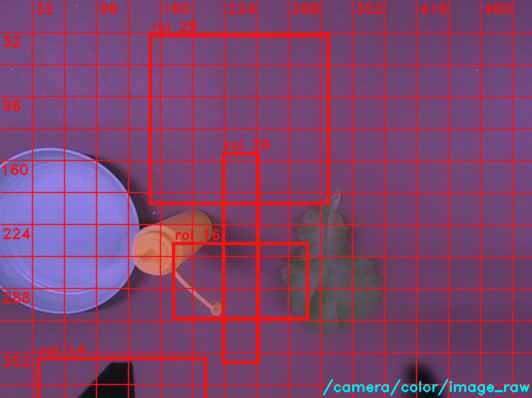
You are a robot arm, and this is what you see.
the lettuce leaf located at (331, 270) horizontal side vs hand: right
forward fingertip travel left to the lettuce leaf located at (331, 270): 38.4 centimetres
